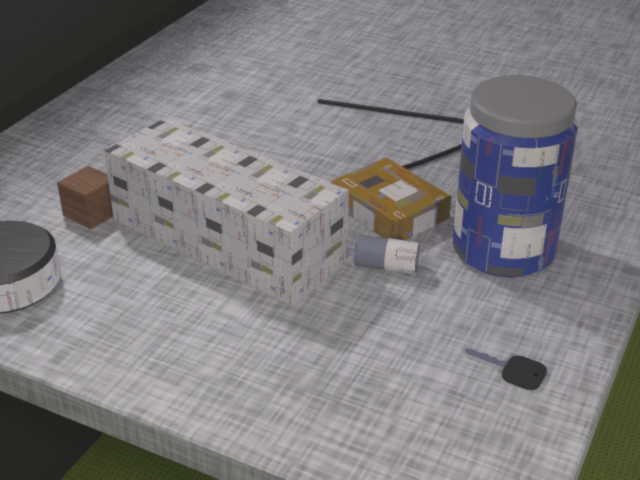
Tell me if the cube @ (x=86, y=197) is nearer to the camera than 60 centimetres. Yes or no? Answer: No
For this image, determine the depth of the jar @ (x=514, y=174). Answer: 73.9 centimetres
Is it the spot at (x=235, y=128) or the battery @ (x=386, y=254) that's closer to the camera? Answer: The battery @ (x=386, y=254)
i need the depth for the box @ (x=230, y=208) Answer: 76.0 centimetres
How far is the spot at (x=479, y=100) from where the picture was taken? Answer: 74.4 centimetres
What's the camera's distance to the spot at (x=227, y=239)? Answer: 78.0 centimetres
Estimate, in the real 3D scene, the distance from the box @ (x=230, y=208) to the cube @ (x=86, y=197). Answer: 15.1 centimetres
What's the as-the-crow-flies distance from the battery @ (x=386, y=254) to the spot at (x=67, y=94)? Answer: 45.7 centimetres
